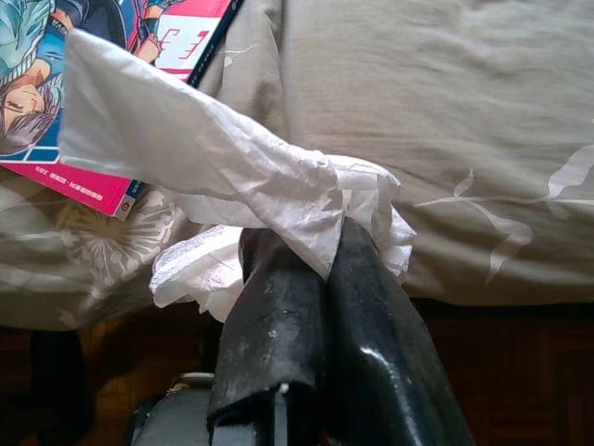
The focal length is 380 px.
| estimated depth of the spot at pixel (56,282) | 21.4cm |
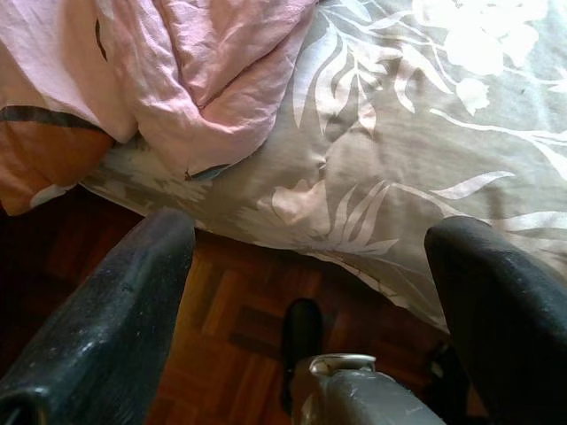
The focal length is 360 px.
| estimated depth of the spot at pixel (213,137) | 21.2cm |
